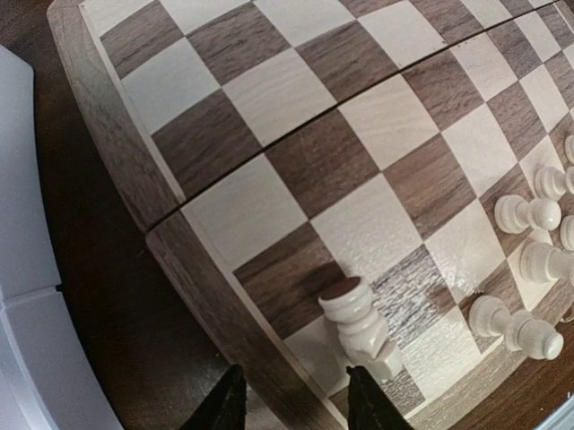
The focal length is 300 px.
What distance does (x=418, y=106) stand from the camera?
0.102m

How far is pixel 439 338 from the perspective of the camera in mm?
103

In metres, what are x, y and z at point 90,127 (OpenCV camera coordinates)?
(-0.080, -0.037, 0.095)

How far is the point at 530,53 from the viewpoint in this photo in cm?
10.7

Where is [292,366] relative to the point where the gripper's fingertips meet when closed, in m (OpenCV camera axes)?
(-0.002, -0.002, 0.006)

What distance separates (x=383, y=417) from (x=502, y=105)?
0.130 m

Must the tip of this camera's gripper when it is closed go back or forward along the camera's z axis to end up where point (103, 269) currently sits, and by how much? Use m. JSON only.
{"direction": "forward", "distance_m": 0.026}

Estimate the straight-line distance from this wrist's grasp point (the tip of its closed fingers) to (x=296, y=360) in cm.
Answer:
0.8

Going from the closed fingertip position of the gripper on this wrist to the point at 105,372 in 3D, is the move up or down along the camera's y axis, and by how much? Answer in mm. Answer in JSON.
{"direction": "down", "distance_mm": 21}

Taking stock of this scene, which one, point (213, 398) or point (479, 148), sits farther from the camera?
point (479, 148)

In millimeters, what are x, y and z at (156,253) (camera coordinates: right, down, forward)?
(-48, 10, 96)

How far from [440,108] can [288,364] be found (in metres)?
0.111

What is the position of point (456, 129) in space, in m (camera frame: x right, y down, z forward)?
(0.064, -0.037, 0.103)

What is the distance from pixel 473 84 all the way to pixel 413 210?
0.211ft

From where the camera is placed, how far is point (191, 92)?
97 millimetres

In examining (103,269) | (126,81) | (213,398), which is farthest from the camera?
(103,269)

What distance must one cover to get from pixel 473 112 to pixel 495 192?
0.111 ft

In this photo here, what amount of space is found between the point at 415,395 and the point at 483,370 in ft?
0.114

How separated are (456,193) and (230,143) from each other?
0.084 metres

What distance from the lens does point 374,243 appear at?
101mm

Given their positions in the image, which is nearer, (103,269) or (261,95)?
(261,95)

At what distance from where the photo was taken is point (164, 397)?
120 mm

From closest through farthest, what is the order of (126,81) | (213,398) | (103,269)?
(213,398) → (126,81) → (103,269)

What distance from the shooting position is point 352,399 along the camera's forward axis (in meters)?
0.087

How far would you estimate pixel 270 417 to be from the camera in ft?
0.404

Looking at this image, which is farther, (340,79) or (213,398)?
(340,79)

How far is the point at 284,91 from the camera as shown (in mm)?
99
